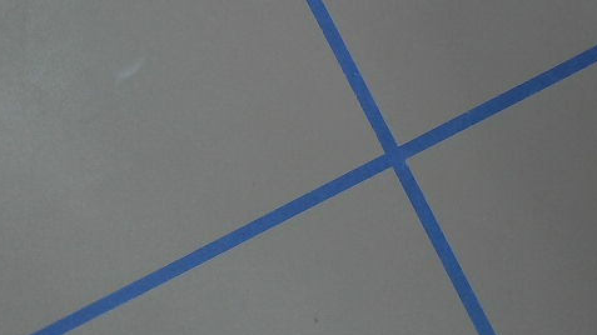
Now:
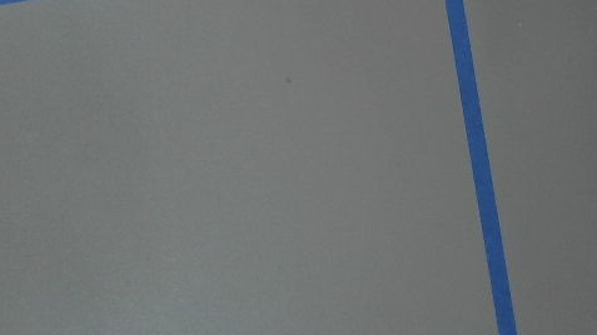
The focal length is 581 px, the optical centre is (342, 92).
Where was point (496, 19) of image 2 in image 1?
[464, 220]
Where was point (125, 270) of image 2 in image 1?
out of view
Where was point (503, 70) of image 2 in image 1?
[484, 259]
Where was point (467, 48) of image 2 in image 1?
[449, 250]
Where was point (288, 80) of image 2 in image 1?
[315, 321]
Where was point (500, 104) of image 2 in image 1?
[490, 288]
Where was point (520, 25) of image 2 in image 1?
[484, 219]
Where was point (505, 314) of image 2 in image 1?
out of view
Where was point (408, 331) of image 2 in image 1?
out of view
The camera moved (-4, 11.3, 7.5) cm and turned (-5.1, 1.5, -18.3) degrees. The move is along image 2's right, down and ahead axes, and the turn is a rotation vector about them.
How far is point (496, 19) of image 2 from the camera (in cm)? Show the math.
Match in image 1: (464, 220)
Lens distortion: small
Corrected for the turn = (464, 220) rotated by (5.1, -1.5, 18.3) degrees = (409, 196)
Disparity in y = 196 - 19 = 177 px
Pixels from centre = 196 - 92 = 104 px
Depth = (focal length × move down - pixels from centre × move ahead) / disparity = (581 × 11.3 - 104 × 7.5) / 177 = (6565.3 - 780) / 177 = 5785.3 / 177 = 32.7 cm
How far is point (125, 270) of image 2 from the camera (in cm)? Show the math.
Match in image 1: out of view, so can't triangulate
Depth by eye ≈ 33.8 cm
